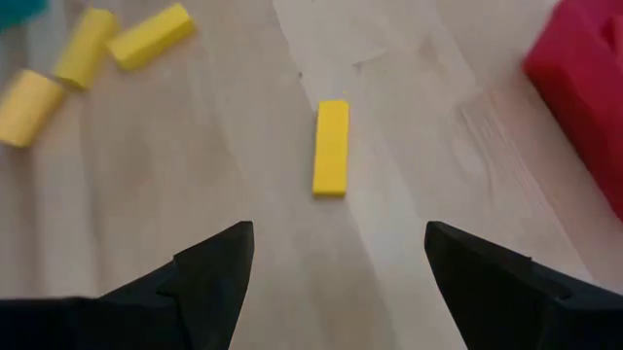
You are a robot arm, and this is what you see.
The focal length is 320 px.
in the photo, which way should the gripper shift sideways to get out of the way of the red plastic bin near (571, 68)?
1) right
2) left
=> 2
To back off from the yellow block near (148, 39), should the gripper slide right or left?
1) left
2) right
=> 2
Should the gripper move up or down in the image if it needs to get closer to the red plastic bin near (571, 68)?
1) up
2) down
=> 1
